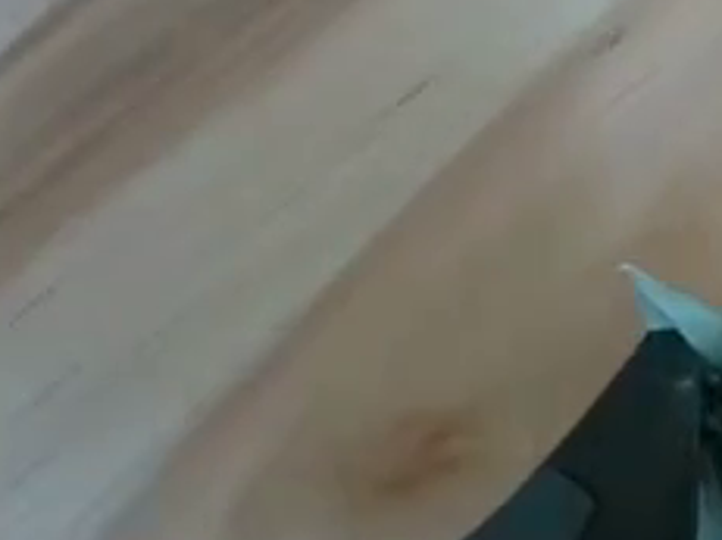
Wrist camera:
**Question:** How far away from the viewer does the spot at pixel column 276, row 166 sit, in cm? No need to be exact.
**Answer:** 13 centimeters

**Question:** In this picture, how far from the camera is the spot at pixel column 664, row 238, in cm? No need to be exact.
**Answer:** 12 centimeters

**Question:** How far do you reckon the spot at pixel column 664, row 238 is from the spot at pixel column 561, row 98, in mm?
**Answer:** 22 millimeters

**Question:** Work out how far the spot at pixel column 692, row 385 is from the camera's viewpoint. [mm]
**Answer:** 87 millimeters

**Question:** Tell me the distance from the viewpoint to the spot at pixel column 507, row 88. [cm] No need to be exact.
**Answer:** 12 centimeters

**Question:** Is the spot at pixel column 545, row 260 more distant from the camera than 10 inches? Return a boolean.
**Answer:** false

